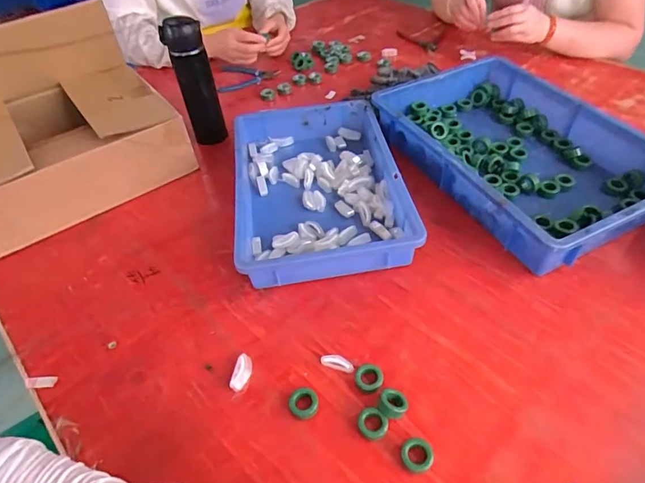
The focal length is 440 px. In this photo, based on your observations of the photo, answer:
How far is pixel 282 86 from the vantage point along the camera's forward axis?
94.7cm

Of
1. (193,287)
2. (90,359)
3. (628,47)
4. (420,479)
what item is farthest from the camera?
(628,47)

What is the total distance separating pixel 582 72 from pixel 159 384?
100.5cm

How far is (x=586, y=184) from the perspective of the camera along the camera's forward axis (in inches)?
26.62

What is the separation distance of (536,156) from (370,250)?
409 millimetres

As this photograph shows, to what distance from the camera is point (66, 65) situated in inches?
30.68

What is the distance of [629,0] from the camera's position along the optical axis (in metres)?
0.953

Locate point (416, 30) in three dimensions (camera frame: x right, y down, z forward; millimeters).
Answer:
(253, -567, 1169)

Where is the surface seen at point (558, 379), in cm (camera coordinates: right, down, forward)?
(25.9, 15.2, 47.1)

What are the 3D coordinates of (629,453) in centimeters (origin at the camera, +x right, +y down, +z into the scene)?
(29.6, 20.4, 40.9)

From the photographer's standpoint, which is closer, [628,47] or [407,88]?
[407,88]

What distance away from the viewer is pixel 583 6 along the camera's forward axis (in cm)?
103.5

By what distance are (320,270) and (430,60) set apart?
2.400 feet

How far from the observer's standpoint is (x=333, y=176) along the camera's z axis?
716 mm

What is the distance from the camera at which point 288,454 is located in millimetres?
437

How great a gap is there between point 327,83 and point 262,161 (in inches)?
13.24

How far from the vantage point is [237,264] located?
1.763ft

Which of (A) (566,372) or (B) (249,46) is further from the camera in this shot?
(B) (249,46)

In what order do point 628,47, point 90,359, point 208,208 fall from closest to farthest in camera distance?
point 90,359, point 208,208, point 628,47

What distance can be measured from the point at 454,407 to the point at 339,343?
14.5 centimetres

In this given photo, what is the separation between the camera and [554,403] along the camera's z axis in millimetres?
453

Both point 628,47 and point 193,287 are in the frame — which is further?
point 628,47

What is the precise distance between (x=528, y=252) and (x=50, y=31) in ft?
2.768
